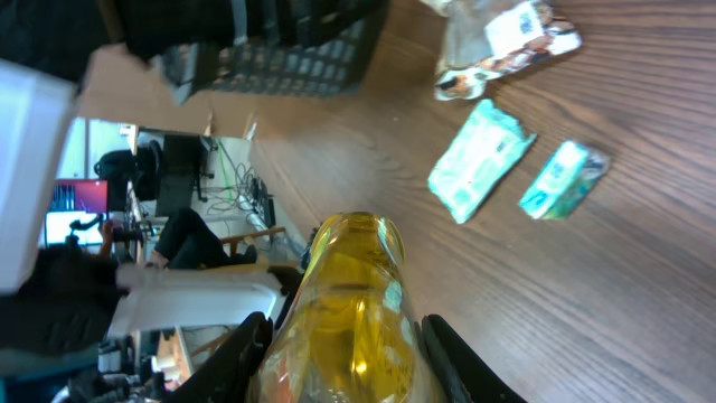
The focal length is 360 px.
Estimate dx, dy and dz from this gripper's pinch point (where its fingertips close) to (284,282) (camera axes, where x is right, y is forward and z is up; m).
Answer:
(-0.097, 0.409, -0.080)

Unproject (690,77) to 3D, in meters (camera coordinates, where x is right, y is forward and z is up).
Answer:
(0.269, 0.288, 0.098)

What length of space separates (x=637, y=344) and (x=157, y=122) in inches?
36.67

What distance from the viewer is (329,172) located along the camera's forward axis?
2.275 ft

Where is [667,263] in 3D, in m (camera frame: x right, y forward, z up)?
(0.260, 0.299, -0.053)

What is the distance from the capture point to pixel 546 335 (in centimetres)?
37.5

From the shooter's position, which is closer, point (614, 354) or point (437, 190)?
point (614, 354)

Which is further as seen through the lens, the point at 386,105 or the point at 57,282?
the point at 386,105

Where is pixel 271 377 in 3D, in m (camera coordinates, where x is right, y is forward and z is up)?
(-0.017, 0.074, -0.036)

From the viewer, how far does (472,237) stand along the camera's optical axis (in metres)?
0.45

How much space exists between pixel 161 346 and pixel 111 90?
1.80 m

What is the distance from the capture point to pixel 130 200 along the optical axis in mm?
2943

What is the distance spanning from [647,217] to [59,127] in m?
0.48

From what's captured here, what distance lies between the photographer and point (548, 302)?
1.225 feet

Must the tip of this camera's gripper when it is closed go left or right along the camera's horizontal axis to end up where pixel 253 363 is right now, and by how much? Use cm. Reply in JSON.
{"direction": "left", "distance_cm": 2.2}

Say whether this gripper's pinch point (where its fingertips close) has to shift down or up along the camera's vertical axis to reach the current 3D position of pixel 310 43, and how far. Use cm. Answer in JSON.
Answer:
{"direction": "up", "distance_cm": 16.1}

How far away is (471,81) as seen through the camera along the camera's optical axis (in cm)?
40.6

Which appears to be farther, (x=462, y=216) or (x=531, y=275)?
(x=462, y=216)

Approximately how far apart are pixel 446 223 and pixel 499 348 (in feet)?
0.53

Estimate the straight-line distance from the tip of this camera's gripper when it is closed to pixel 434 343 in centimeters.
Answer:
2.3

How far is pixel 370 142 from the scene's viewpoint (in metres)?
0.60

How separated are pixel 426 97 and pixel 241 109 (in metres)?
0.59

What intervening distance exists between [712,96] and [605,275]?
0.543ft

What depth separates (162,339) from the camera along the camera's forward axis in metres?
2.09

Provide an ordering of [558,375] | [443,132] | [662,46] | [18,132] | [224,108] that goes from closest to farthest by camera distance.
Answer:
[18,132], [662,46], [558,375], [443,132], [224,108]

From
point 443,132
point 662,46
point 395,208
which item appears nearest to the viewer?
point 662,46

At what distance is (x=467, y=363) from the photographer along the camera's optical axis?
68 millimetres
